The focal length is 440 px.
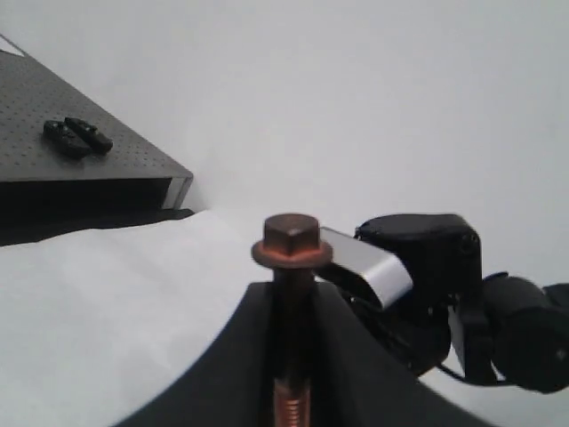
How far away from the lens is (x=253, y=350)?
82mm

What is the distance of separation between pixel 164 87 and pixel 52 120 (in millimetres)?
228

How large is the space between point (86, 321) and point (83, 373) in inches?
2.91

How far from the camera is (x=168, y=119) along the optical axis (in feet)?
3.061

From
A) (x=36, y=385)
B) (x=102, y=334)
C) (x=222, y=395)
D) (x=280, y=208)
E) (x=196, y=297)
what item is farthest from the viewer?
(x=280, y=208)

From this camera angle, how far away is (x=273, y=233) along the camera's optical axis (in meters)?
0.102

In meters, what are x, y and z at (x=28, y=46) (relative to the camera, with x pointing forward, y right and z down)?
(1.104, -0.638, -0.369)

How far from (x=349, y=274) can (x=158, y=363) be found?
323mm

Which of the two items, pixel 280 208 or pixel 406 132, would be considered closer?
pixel 406 132

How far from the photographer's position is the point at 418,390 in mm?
68

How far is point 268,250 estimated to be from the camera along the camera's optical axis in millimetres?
104

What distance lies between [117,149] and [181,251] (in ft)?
0.842

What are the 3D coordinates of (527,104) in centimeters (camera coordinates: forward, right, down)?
(63.6, 34.8, -13.0)

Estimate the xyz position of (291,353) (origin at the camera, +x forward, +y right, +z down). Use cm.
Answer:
(10.4, 0.1, 3.7)

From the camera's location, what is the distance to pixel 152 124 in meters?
0.955

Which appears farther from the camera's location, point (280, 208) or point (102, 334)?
point (280, 208)

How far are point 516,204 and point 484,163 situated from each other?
7.4 centimetres

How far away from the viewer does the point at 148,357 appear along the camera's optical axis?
48.9cm

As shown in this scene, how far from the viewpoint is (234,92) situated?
0.852 m

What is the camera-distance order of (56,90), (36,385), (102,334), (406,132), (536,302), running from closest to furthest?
(536,302) < (36,385) < (102,334) < (406,132) < (56,90)

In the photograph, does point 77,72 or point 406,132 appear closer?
point 406,132

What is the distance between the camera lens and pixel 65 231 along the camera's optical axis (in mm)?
636

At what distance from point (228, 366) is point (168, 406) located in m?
0.014
